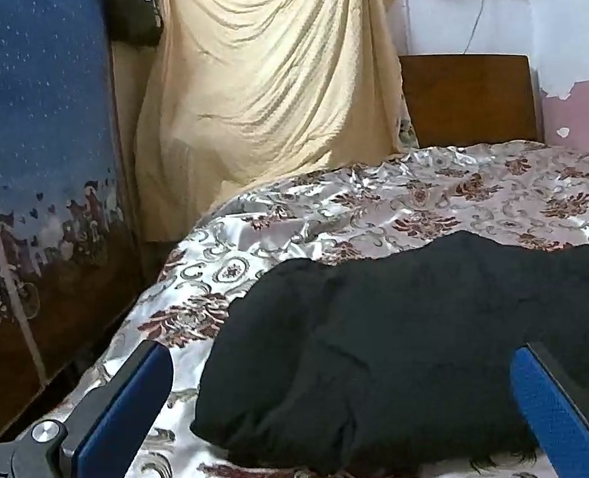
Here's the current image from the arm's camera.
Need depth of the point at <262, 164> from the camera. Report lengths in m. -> It's 1.51 m away.
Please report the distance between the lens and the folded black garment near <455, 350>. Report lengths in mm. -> Its depth is about 289 mm.
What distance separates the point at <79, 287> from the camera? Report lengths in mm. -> The point at <79, 287> sits about 1054 mm away.
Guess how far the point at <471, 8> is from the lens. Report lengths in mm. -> I'd estimate 1743 mm.
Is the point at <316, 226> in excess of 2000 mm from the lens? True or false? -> false
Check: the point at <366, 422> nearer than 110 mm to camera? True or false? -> false
